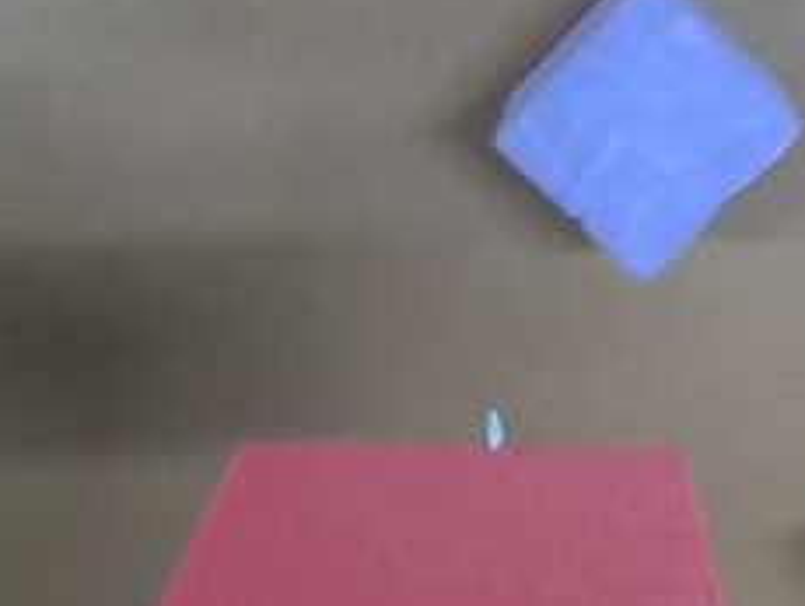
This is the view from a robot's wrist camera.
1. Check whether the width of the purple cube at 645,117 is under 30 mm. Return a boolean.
False
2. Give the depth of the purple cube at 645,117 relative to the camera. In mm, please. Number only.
355
